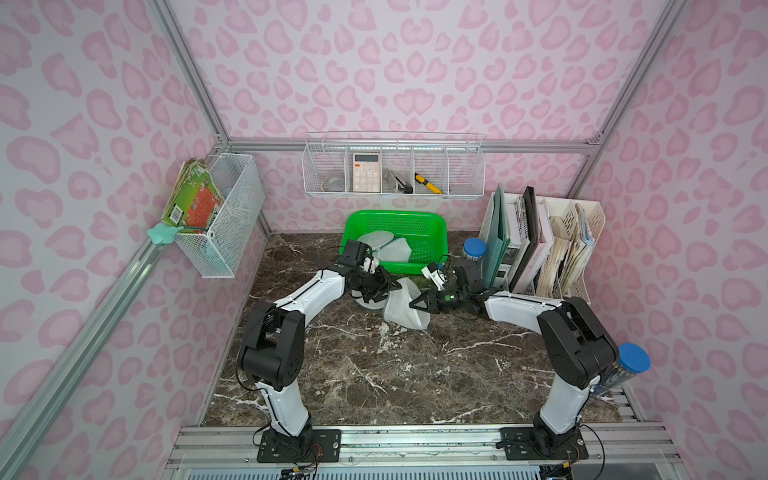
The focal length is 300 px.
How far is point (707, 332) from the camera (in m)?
0.671
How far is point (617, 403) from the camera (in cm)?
82.6
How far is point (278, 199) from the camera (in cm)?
115.5
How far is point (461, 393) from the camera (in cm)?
83.5
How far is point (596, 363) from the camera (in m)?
0.494
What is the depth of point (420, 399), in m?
0.824
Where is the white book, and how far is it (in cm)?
(536, 264), 90.2 cm
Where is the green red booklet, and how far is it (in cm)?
(196, 196), 74.5 cm
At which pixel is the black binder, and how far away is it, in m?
(529, 201), 0.875 m
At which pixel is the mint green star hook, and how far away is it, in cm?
(162, 234), 64.1 cm
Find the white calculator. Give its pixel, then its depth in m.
(367, 175), 0.969 m
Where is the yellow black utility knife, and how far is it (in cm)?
(419, 178), 100.9 cm
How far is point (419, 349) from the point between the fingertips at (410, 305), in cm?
14.5
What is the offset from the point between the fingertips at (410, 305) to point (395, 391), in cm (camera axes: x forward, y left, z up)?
-5.1, 4.3, -23.3
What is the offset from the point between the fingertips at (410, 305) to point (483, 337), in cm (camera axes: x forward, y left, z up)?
5.0, -23.1, -11.0
